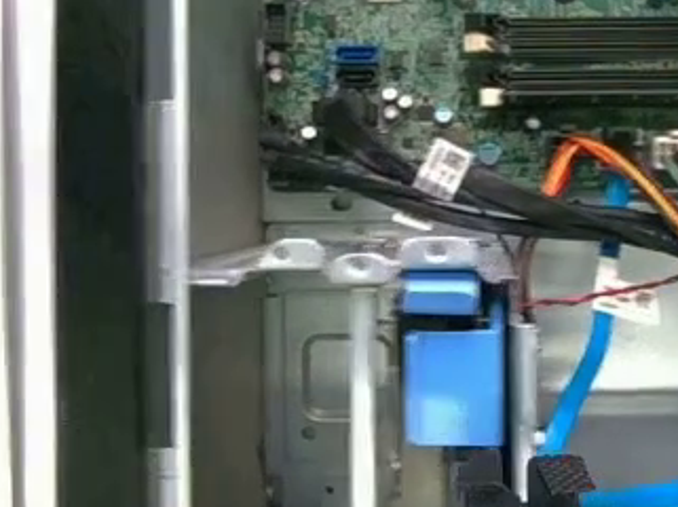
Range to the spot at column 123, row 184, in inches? That's 7.3 in.
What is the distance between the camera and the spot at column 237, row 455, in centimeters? Around 31.4 cm.
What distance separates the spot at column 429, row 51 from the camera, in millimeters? It's roughly 324 mm from the lens.
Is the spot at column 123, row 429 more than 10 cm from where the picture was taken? Yes.
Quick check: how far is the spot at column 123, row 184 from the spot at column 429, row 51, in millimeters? Just about 173 mm.
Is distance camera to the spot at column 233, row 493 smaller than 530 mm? Yes.
